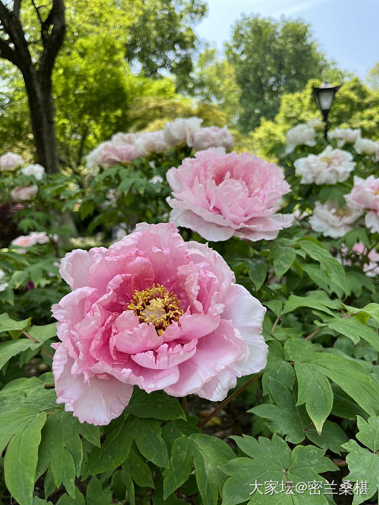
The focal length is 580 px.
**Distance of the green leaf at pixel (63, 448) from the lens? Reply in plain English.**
The camera is 478 mm from the green leaf at pixel (63, 448).

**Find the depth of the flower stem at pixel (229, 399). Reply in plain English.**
Somewhere near 537 mm.

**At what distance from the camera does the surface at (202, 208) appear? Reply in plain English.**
Roughly 567 mm from the viewpoint.

